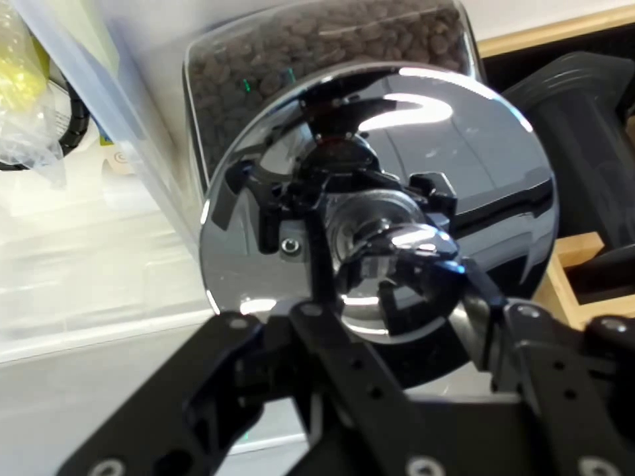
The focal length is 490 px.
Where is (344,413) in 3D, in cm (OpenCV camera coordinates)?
(0.5, 3.1, 8.5)

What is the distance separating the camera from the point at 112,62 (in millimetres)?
228

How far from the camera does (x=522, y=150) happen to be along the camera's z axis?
17.1cm

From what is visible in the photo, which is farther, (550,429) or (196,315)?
(196,315)

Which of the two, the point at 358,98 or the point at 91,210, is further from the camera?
the point at 91,210

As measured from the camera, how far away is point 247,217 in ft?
0.563

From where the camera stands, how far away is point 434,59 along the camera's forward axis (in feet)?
0.689

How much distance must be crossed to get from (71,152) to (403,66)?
10.38 inches

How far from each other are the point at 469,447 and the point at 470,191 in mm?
110

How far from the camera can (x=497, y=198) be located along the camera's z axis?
179 millimetres

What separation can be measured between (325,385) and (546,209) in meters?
0.125

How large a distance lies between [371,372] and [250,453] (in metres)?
0.301

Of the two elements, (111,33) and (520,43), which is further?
(520,43)

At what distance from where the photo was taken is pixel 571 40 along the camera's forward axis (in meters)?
0.322

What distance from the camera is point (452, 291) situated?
0.519 feet

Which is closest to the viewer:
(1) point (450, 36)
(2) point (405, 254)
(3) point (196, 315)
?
(2) point (405, 254)

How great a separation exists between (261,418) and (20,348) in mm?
204

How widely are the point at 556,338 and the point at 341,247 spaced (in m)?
0.069

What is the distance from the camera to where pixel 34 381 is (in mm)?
394

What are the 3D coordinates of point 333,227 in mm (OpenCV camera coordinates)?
(5, -4, 165)

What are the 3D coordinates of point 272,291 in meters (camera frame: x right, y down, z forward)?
(-0.017, 0.020, 0.183)

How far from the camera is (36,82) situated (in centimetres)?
22.8

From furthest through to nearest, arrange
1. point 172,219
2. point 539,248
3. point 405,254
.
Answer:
point 172,219 → point 539,248 → point 405,254
